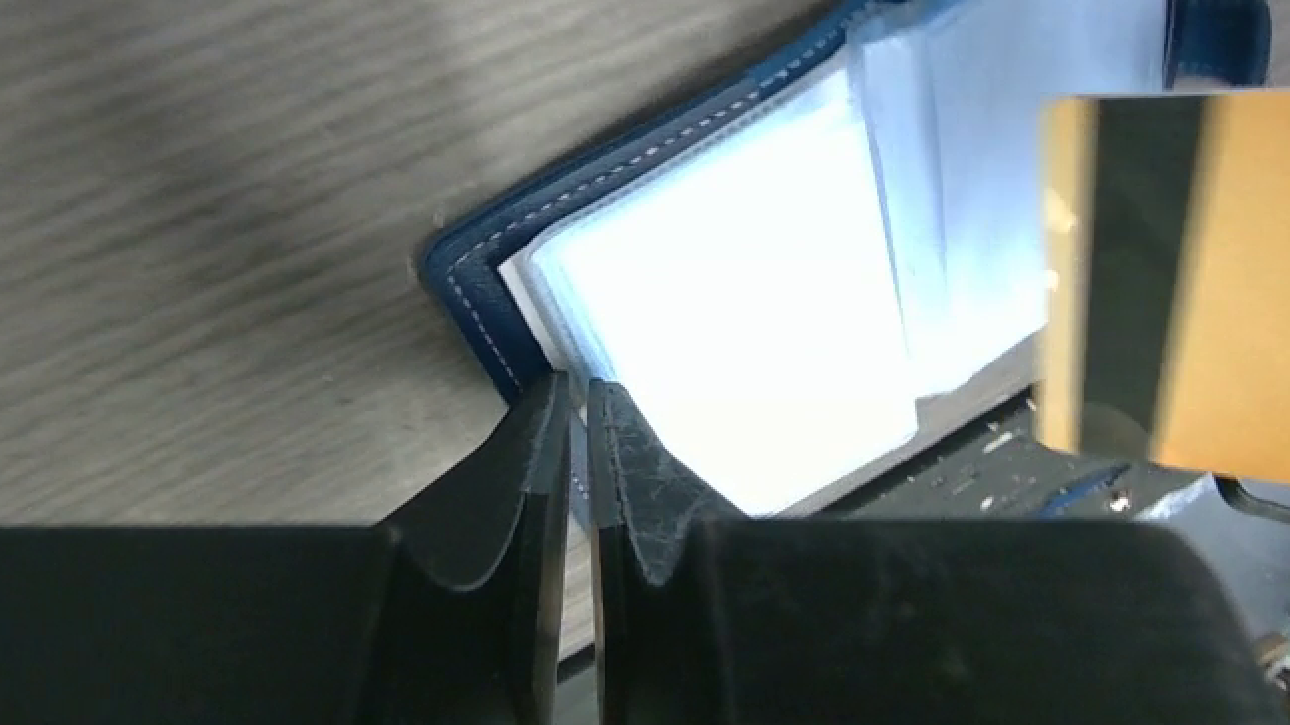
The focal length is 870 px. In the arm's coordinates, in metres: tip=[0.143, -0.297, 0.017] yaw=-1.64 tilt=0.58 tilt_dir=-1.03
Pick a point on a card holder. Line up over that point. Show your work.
Card holder: at (504, 282)
Going straight down, the gripper lands at: (558, 377)
Error right in the image ~ -0.012 m
Error up in the image ~ 0.025 m
Image right, in the arm's axes = (cos(yaw), sin(yaw)) = (cos(-1.64), sin(-1.64)) = (-0.069, -0.998)
Image up, in the arm's axes = (-sin(yaw), cos(yaw)) = (0.998, -0.069)
Move = error right * image right + error up * image up = -0.012 * (-0.069, -0.998) + 0.025 * (0.998, -0.069) = (0.026, 0.010) m
Target = tip + move = (0.143, -0.297) + (0.026, 0.010) = (0.169, -0.287) m
Distance to move = sqrt(0.026**2 + 0.010**2) = 0.028 m
Already lined up (within 0.02 m)? 0.028 >= 0.02, so no
